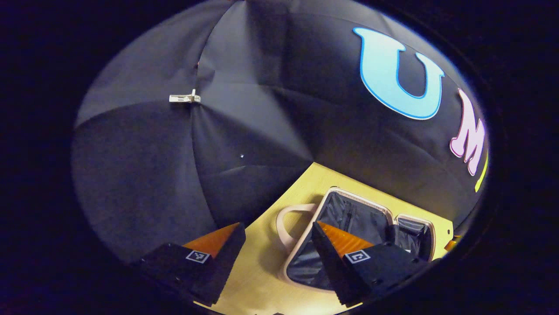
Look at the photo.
How far do you reckon the spot at pixel [213, 148] is from the spot at pixel [362, 100]?
[a] 24.5cm [b] 47.4cm
[b] 47.4cm
how far away is the spot at pixel [362, 100] from the camera in this shot
[a] 29.5cm [b] 52.9cm
[a] 29.5cm
Next: the spot at pixel [213, 148] or the spot at pixel [340, 61], which is closer to the camera?
[a] the spot at pixel [340, 61] [b] the spot at pixel [213, 148]
[a] the spot at pixel [340, 61]
Estimate the distance from the camera to the spot at pixel [219, 210].
[a] 48.3cm [b] 14.7cm [c] 26.7cm [d] 8.1cm
[a] 48.3cm
Would you say the spot at pixel [187, 179] or the spot at pixel [191, 98] is farther from the camera?
[a] the spot at pixel [191, 98] [b] the spot at pixel [187, 179]
[b] the spot at pixel [187, 179]
depth from camera for the spot at pixel [319, 160]
[a] 34.3cm [b] 53.0cm
[b] 53.0cm
